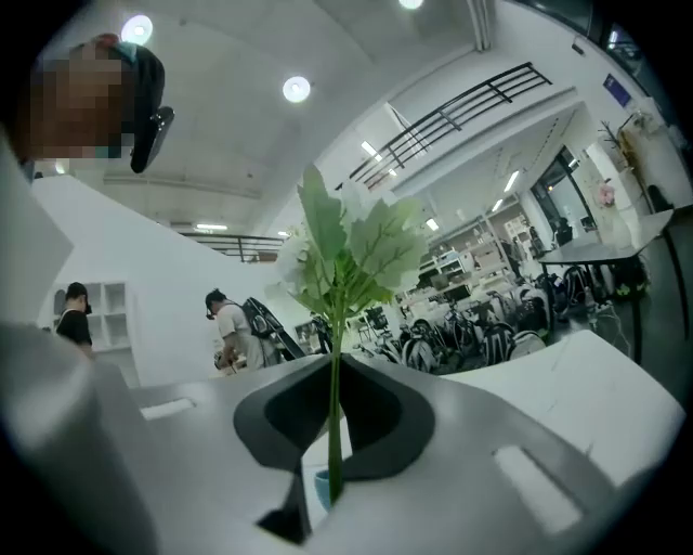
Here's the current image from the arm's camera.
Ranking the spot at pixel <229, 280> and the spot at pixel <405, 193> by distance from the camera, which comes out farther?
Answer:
the spot at pixel <405, 193>
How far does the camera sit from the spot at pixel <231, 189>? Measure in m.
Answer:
4.49 metres
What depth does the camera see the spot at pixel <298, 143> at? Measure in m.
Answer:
3.78 metres
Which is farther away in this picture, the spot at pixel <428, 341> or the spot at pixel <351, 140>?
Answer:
the spot at pixel <351, 140>
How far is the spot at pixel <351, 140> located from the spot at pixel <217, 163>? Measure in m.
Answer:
4.05 metres
